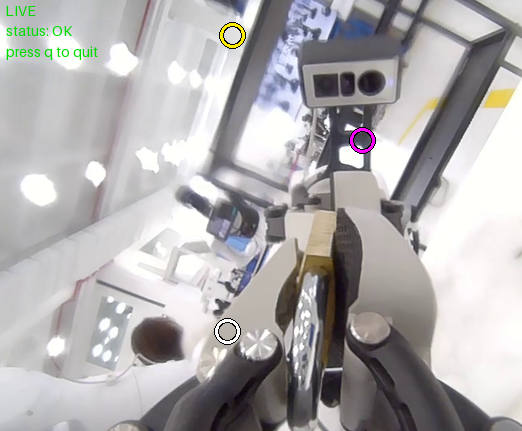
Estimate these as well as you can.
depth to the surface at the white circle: 0.096 m
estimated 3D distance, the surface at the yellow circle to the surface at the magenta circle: 5.235 m
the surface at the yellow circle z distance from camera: 5.013 m
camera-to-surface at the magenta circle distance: 0.273 m
